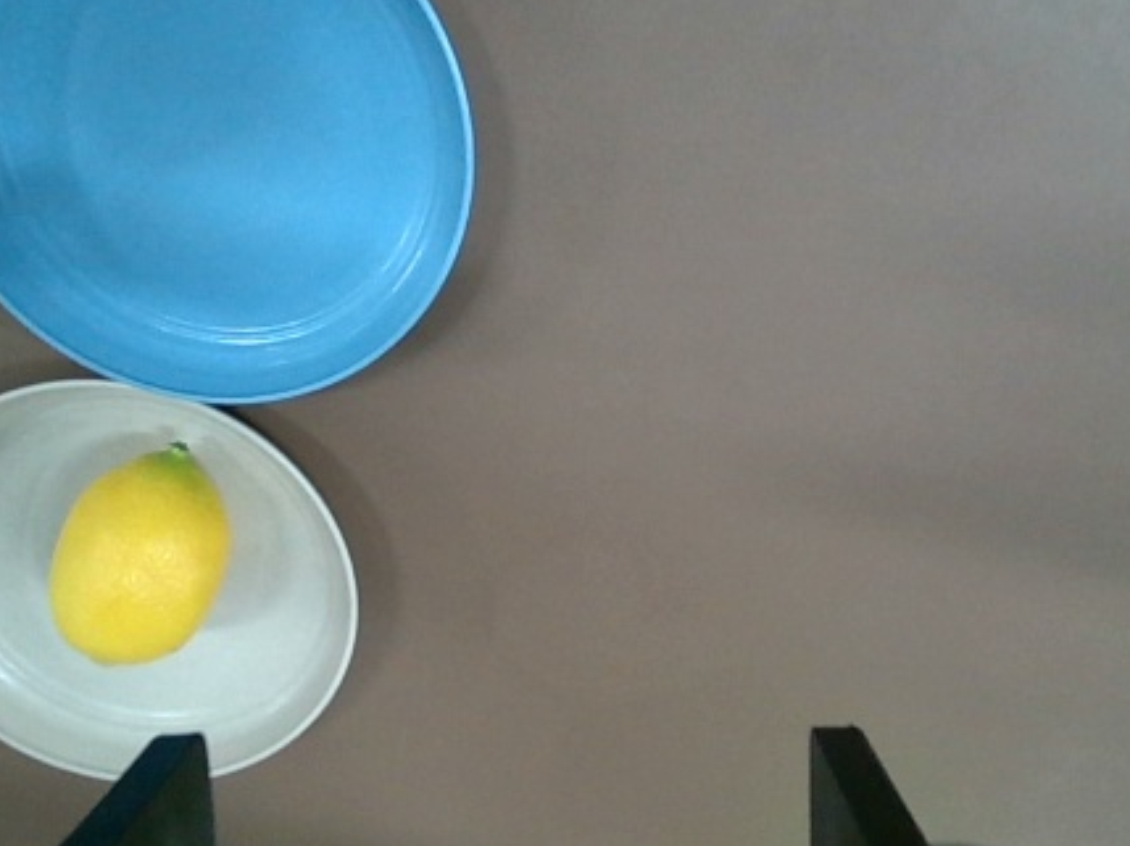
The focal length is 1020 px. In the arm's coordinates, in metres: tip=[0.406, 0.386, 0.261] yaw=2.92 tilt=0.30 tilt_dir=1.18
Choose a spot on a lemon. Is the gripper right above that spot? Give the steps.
Lemon: pixel (143, 538)
Where the gripper would land: (578, 268)
Offset right in the image ≈ -0.165 m
Offset up in the image ≈ -0.091 m
Image right, in the arm's axes = (cos(yaw), sin(yaw)) = (cos(2.92), sin(2.92)) = (-0.976, 0.220)
Image up, in the arm's axes = (-sin(yaw), cos(yaw)) = (-0.220, -0.976)
Move = offset right × image right + offset up × image up = -0.165 × (-0.976, 0.220) + (-0.091) × (-0.220, -0.976) = (0.181, 0.053) m
New position = tip + move = (0.406, 0.386) + (0.181, 0.053) = (0.587, 0.439) m
Distance to move = √(0.181² + 0.053²) = 0.189 m
Lined up (within 0.02 m)? 0.189 ≥ 0.02, so no
